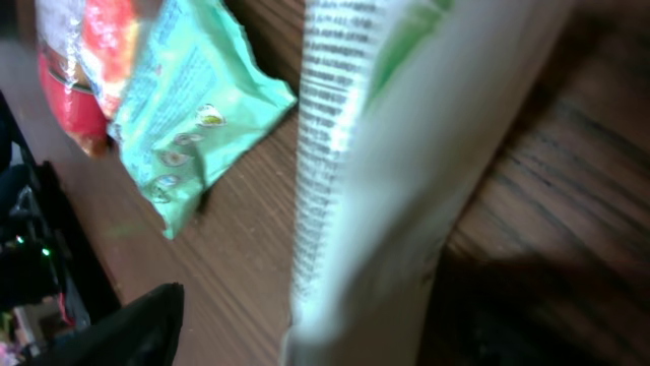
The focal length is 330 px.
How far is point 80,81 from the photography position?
0.725ft

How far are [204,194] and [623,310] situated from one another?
0.583 ft

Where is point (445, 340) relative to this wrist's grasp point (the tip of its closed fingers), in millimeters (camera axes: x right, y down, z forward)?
(40, 16, 10)

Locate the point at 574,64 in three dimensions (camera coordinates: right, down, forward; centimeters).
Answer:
(5.6, -2.6, 7.3)

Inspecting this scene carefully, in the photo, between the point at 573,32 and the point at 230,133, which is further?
the point at 230,133

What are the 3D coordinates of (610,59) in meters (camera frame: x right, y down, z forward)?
(0.061, -0.026, 0.069)

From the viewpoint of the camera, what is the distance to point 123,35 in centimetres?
15.9

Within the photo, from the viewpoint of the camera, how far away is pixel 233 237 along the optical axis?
176 mm

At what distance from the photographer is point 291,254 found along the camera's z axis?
14.7cm

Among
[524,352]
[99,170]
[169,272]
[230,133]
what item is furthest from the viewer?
[99,170]

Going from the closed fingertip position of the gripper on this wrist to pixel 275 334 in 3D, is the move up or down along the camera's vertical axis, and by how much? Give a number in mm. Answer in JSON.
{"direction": "down", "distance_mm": 43}

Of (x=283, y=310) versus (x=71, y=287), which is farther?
(x=71, y=287)

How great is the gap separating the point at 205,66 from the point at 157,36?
0.041m

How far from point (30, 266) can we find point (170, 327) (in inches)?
14.39

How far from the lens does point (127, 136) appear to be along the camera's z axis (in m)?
0.169

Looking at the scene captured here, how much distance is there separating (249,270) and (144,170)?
0.074 metres

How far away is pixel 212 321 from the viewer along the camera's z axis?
208 millimetres

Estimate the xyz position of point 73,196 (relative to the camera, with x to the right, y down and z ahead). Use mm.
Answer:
(-293, 18, 385)

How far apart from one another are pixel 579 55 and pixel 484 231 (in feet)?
0.155

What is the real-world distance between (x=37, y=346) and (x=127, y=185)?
1.320 meters

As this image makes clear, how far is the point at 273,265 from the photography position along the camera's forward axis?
0.515ft

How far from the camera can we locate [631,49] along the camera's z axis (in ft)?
0.219

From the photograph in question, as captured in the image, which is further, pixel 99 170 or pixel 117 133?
pixel 99 170

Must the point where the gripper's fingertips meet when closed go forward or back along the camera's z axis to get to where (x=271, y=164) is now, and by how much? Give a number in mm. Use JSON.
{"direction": "forward", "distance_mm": 50}

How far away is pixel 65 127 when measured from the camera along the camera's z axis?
9.64 inches

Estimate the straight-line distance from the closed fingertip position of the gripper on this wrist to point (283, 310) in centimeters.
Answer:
7.1

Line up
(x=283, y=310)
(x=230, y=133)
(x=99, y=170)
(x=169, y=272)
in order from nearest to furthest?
(x=230, y=133), (x=283, y=310), (x=169, y=272), (x=99, y=170)
